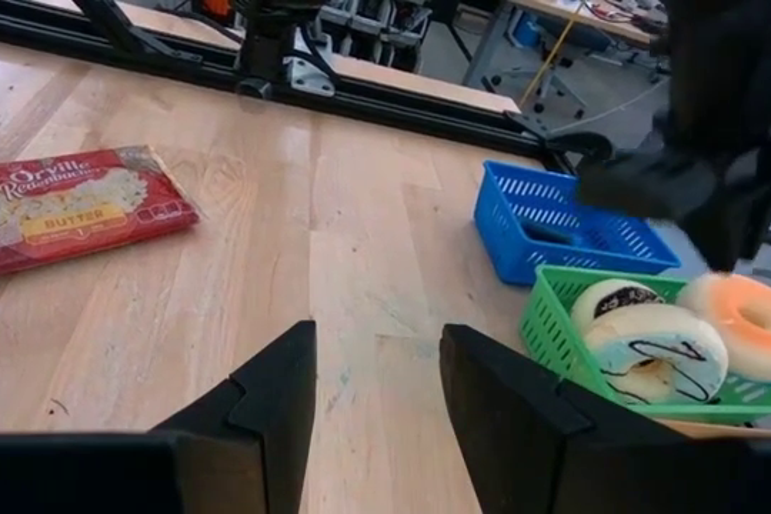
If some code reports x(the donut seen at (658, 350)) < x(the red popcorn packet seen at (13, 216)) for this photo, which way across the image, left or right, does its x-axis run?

left

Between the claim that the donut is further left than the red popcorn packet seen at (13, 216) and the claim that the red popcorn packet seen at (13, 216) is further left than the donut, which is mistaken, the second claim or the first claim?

the first claim

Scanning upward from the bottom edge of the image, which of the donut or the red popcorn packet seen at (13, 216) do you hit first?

the donut

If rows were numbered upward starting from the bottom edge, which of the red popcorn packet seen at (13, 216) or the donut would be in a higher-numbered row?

the red popcorn packet

